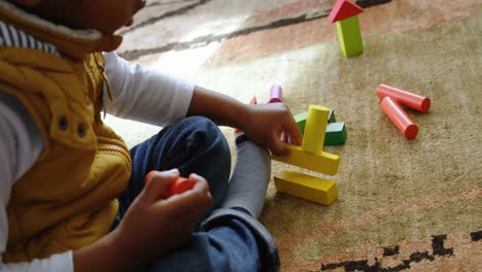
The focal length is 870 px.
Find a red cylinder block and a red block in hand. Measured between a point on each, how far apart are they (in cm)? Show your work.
Red cylinder block: at (405, 98), depth ≈ 101.4 cm
Red block in hand: at (175, 185), depth ≈ 75.3 cm
Offset across the image ≈ 26.3 cm
Depth offset = 101.4 − 75.3 = 26.1 cm
Distance = √(offset across the image² + depth offset²) = √(26.3² + 26.1²) = 37.1 cm
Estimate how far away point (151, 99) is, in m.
0.933
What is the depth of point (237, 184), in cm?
91.3
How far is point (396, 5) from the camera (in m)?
1.289
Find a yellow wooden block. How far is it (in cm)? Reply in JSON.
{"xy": [311, 160], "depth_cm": 91.4}
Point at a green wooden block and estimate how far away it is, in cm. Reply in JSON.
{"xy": [350, 36], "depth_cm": 116.3}
